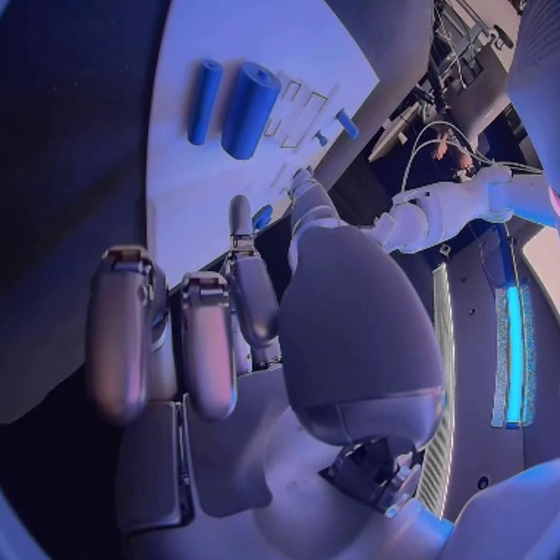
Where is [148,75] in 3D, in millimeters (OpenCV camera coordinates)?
(-77, -92, 73)

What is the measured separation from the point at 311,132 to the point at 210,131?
0.176m

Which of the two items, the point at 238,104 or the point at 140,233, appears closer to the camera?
the point at 238,104

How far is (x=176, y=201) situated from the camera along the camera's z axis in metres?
0.180

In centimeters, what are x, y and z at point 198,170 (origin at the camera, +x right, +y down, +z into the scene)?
(-8.0, -8.4, 17.0)

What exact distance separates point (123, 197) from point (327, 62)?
0.757 ft

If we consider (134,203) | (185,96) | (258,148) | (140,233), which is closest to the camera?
(185,96)

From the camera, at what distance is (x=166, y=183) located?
0.494 ft

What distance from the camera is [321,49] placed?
0.450 ft

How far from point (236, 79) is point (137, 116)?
7.7 cm

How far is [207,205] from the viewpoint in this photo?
0.763 ft

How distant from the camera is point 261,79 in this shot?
10.4 cm

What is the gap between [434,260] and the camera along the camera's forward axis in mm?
2596

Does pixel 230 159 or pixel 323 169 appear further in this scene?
pixel 323 169

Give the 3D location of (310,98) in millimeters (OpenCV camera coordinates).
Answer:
(31, -149, 167)

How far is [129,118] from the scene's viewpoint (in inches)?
3.29

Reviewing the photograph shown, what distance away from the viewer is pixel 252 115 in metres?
0.121

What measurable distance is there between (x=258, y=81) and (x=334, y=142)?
0.356 m

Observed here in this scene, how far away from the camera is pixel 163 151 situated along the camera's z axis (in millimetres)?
122

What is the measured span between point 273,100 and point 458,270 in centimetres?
343.2

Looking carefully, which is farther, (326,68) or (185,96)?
(326,68)

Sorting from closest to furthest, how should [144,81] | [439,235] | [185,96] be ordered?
[144,81]
[185,96]
[439,235]

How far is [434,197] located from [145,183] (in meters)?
0.507
